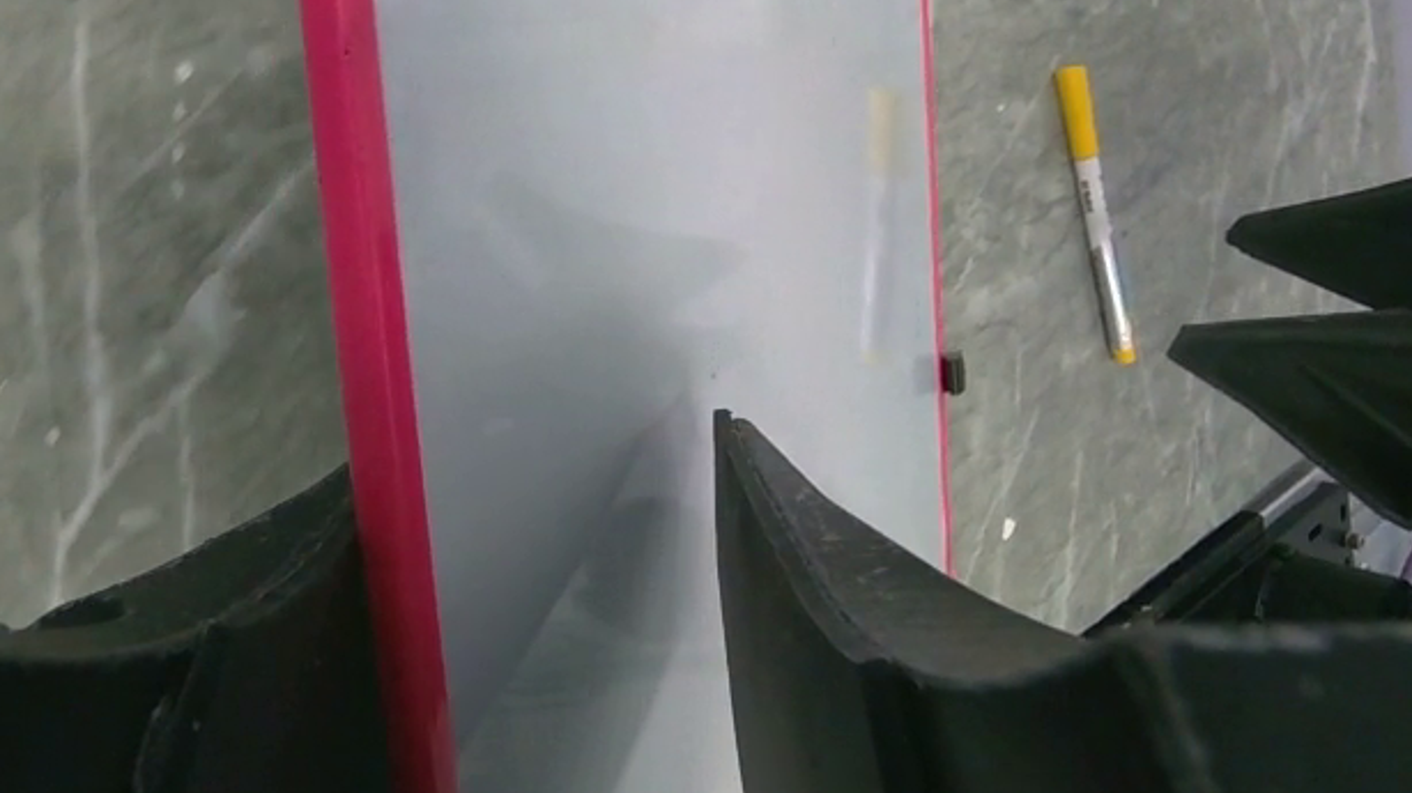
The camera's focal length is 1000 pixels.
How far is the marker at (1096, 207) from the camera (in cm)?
46.7
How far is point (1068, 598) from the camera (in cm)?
46.0
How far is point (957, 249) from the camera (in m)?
0.408
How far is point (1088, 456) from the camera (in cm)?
46.3
